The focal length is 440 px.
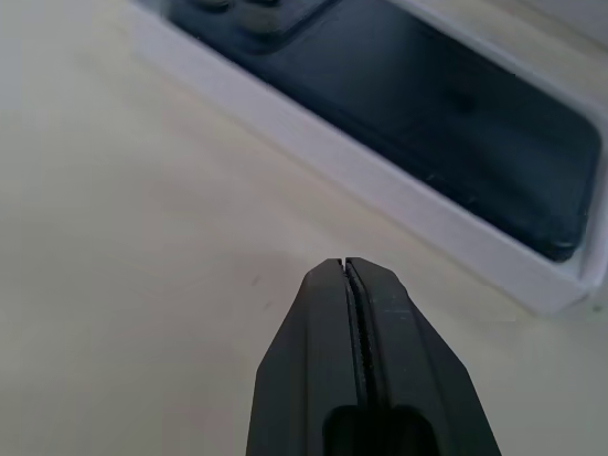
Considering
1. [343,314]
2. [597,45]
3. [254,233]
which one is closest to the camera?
[343,314]

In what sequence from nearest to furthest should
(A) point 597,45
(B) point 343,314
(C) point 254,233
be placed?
(B) point 343,314, (C) point 254,233, (A) point 597,45

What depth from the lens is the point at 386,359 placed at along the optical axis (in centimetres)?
6.2

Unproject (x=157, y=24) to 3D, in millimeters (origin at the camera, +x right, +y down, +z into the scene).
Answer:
(-51, -71, 152)

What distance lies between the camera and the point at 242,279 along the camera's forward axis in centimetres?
12.5

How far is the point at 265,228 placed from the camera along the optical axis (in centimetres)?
13.8

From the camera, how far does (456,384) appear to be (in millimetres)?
62

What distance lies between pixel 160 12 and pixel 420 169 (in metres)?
0.105

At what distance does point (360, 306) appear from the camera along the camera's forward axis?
0.243 ft

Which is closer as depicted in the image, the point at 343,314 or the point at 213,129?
the point at 343,314

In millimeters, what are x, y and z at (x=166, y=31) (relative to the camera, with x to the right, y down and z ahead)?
(-48, -69, 152)

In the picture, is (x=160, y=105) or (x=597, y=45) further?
(x=597, y=45)

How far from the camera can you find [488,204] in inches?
5.24

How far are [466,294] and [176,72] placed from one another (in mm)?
131

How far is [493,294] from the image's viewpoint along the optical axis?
0.478 feet

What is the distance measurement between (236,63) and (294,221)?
0.189 ft

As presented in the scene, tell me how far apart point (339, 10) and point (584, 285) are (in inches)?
5.19

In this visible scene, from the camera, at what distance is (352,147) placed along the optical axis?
0.141 meters

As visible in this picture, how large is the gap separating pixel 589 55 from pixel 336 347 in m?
0.275

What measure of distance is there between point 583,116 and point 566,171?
0.044 metres

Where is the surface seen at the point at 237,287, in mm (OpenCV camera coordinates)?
(-19, 17, 123)

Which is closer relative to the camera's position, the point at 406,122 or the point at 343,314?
the point at 343,314

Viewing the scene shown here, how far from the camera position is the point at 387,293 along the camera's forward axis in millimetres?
76
